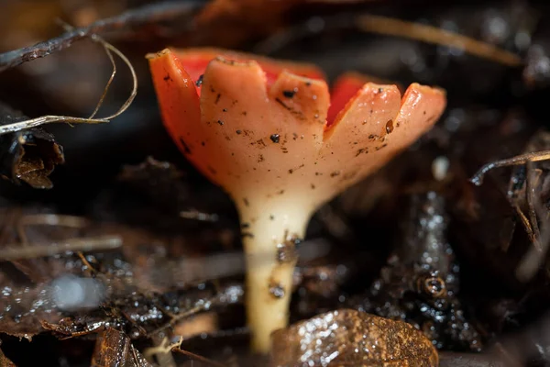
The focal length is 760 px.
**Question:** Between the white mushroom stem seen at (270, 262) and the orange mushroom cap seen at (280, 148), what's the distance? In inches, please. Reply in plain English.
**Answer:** The estimated distance from the orange mushroom cap seen at (280, 148) to the white mushroom stem seen at (270, 262) is 0.4 in.

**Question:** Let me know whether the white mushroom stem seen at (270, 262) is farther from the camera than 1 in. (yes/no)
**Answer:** Yes.

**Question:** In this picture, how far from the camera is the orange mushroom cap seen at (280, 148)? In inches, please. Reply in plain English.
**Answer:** The z-distance from the camera to the orange mushroom cap seen at (280, 148) is 2.0 in.

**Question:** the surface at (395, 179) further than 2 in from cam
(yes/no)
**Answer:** Yes.

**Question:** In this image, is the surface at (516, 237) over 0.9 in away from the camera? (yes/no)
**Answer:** Yes.

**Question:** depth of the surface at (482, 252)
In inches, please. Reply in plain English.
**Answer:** The camera depth at the surface at (482, 252) is 2.2 in.

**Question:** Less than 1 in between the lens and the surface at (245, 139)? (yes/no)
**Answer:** No.

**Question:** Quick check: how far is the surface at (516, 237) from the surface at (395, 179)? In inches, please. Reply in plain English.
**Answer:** The estimated distance from the surface at (395, 179) to the surface at (516, 237) is 0.6 in.

